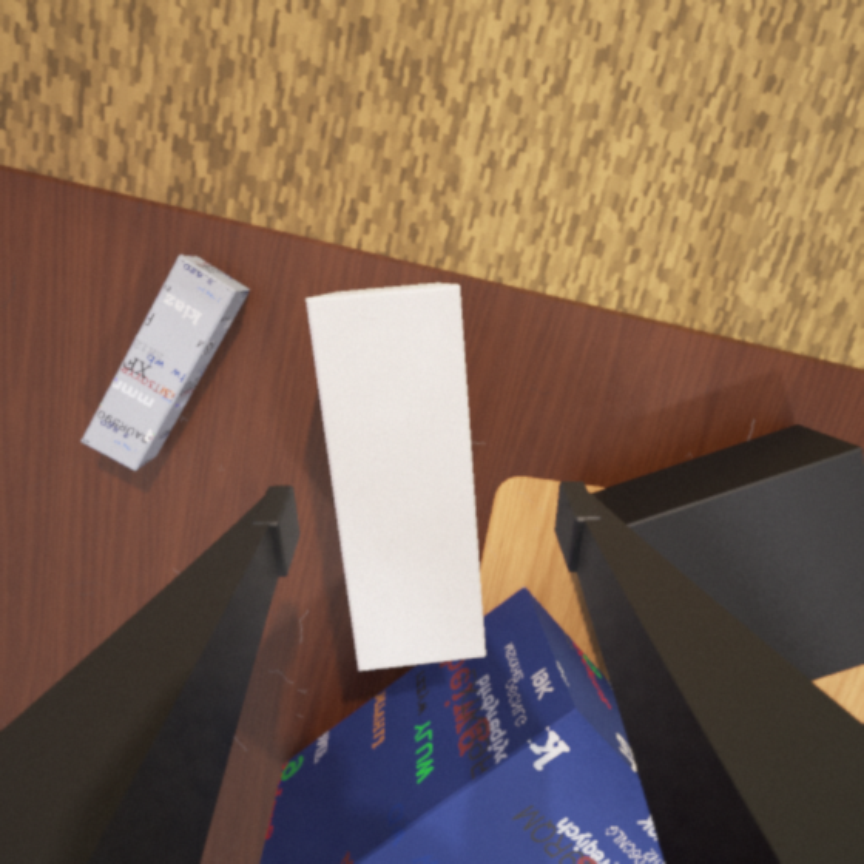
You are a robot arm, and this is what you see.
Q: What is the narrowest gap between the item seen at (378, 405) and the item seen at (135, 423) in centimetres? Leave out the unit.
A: 3.3
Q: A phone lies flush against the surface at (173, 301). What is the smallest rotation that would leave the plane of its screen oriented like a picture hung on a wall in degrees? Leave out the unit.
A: 90
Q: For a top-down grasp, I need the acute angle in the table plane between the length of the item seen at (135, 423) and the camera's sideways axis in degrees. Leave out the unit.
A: 57
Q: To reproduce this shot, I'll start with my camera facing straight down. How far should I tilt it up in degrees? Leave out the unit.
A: 16
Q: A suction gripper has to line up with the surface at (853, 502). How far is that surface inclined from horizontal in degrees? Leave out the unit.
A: 0
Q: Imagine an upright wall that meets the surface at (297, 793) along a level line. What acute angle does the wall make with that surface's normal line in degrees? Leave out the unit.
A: 90
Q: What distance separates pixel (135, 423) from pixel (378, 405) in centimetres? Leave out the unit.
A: 11.0
